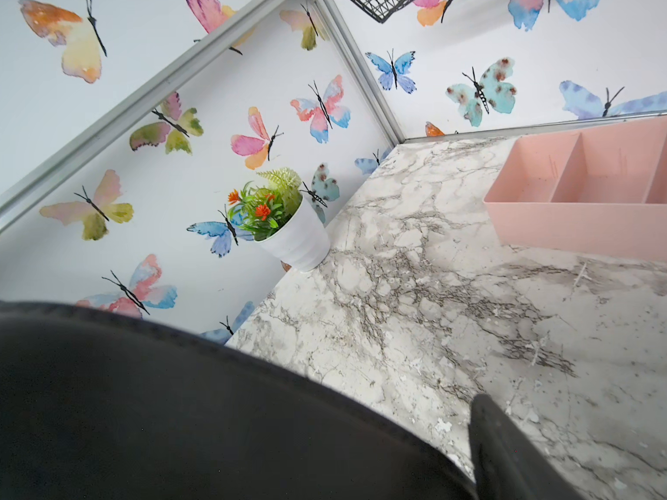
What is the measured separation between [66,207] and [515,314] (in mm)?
704

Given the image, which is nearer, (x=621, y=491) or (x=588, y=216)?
(x=621, y=491)

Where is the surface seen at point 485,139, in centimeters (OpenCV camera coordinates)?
(29.3, -19.8, 52.9)

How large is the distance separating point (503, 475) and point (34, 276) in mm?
722

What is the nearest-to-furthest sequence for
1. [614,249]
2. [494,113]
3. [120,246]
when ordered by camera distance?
[614,249] → [494,113] → [120,246]

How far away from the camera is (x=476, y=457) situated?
0.077 meters

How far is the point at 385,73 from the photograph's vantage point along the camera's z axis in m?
0.655

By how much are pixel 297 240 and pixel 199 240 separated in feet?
0.746

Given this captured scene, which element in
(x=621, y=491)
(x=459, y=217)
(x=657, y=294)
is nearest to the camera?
(x=621, y=491)

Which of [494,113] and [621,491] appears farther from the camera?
[494,113]

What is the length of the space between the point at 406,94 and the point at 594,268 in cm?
52.7

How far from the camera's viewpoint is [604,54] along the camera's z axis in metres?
0.350

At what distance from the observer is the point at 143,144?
56.9 centimetres

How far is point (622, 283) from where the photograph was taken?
0.818 ft

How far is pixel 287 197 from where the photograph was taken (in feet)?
1.845

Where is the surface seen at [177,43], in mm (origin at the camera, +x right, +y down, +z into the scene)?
(-271, -339, 543)

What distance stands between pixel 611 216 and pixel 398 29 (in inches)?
20.06

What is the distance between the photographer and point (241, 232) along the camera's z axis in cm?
67.9

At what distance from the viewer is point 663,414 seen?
0.187 metres

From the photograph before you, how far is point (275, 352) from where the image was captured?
0.524 metres

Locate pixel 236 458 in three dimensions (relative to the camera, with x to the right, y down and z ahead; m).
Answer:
(-0.019, 0.039, 0.061)

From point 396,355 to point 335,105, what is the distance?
566 millimetres

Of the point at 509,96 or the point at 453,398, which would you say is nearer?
the point at 453,398
